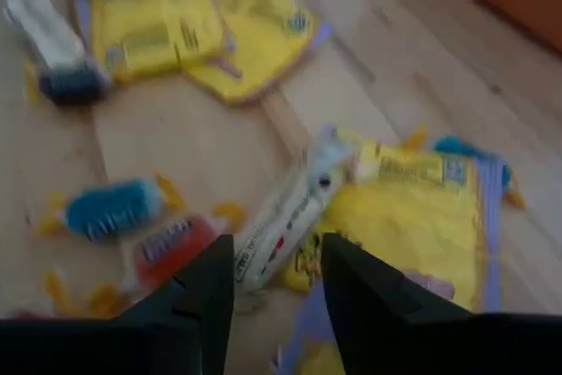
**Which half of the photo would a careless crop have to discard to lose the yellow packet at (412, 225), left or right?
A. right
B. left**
A.

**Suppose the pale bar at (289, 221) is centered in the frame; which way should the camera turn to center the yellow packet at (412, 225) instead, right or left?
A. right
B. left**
A.

